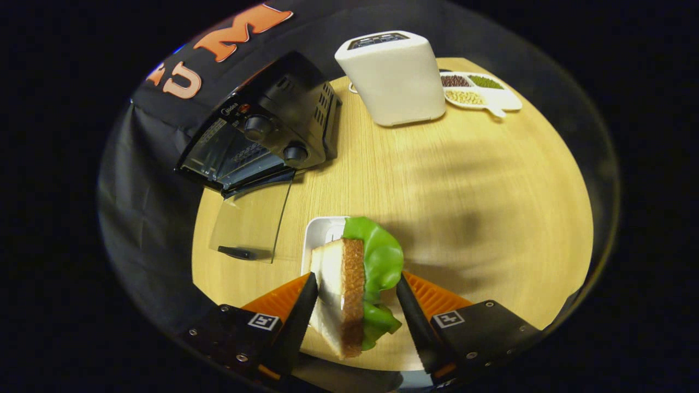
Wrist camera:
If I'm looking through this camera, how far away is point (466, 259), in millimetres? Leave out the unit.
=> 151
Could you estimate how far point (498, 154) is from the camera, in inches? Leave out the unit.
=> 7
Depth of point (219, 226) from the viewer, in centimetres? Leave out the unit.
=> 38
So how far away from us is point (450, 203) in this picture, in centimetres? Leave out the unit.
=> 18
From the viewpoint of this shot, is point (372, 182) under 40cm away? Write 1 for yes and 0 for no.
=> 1
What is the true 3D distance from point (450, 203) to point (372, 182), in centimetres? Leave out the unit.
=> 10
